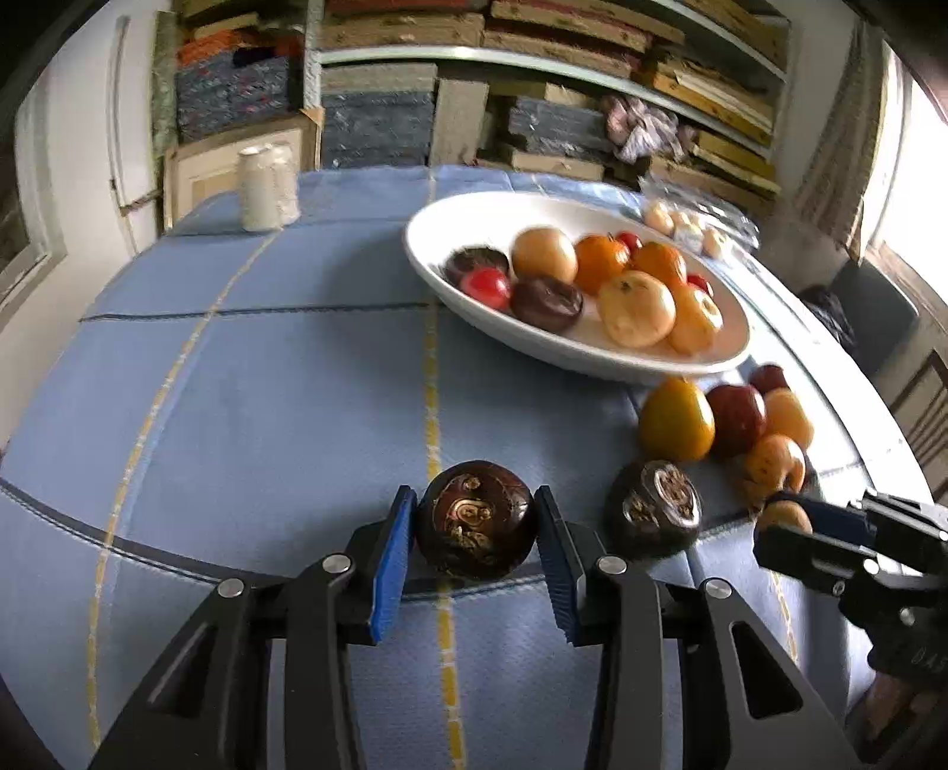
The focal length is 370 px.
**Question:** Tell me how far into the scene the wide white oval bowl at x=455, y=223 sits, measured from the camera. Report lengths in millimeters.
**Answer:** 267 millimeters.

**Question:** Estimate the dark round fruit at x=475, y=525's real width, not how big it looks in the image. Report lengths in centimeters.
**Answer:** 3.8 centimeters.

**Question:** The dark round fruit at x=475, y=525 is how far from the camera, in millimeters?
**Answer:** 105 millimeters.

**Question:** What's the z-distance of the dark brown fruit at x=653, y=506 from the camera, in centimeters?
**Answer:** 12.0 centimeters.

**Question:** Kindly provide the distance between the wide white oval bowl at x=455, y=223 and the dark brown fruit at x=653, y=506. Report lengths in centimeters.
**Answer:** 24.8 centimeters.

